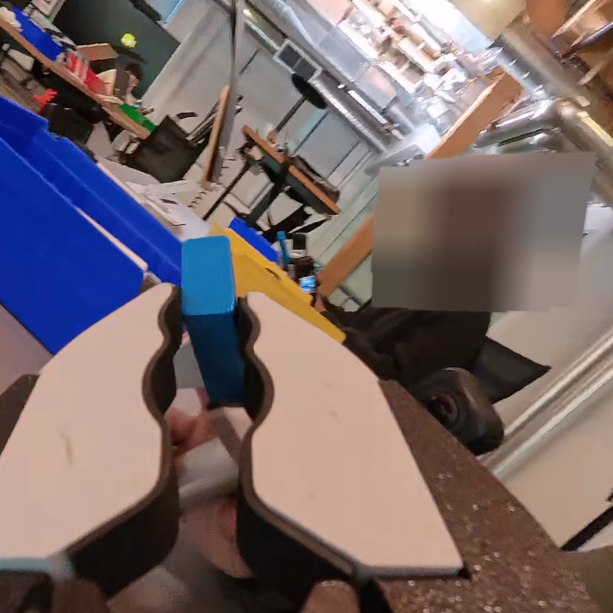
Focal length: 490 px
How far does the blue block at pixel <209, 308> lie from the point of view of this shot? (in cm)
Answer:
12.8 centimetres
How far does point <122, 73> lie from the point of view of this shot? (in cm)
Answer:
452.4 centimetres
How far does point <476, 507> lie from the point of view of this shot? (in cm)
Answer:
7.4 centimetres
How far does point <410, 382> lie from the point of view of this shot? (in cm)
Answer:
111.8 centimetres
